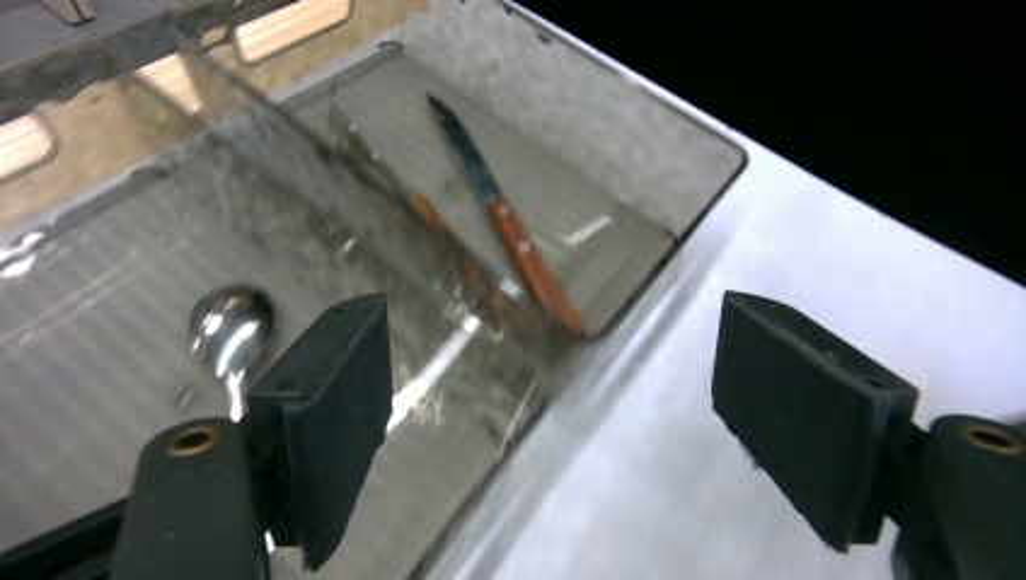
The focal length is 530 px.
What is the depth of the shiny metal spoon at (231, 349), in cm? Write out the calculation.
Real size ≈ 3.3 cm
Endpoints: (188, 335), (255, 358)
Size in pixels = √((255 − 188)² + (358 − 335)²) = 71 px
Depth = focal length × real size / size in pixels = 530 × 3.3 / 71 = 24.6 cm
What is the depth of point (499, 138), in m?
0.351
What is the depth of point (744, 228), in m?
0.345
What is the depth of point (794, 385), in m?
0.078
